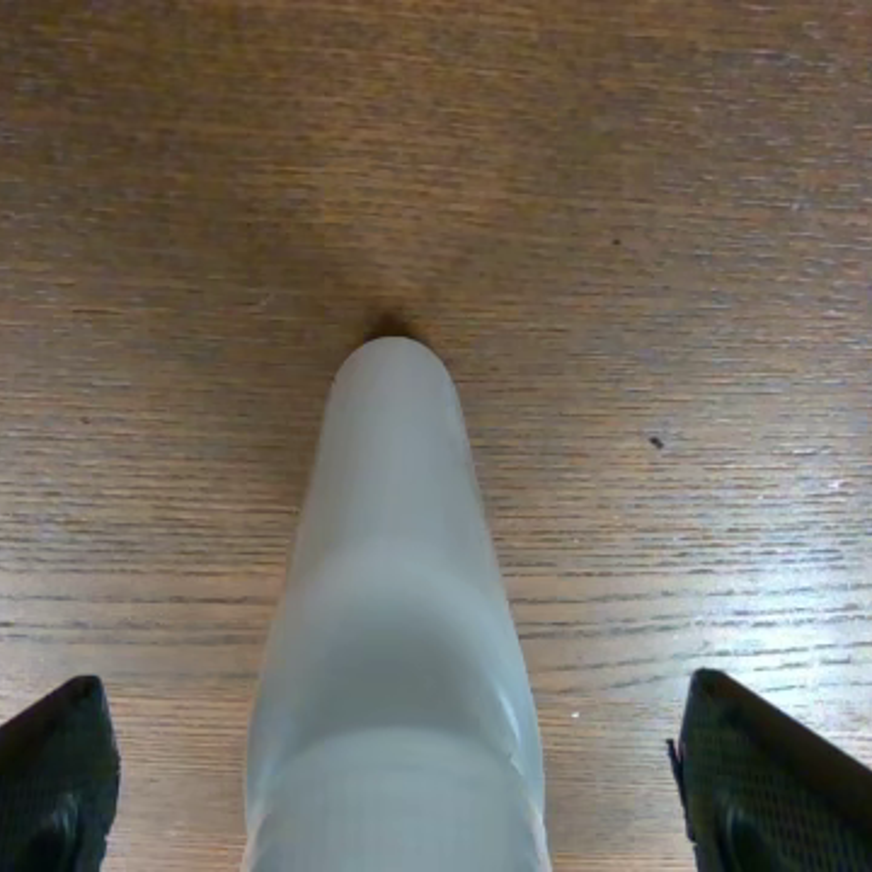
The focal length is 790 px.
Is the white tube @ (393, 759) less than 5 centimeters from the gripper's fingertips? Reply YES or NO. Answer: YES
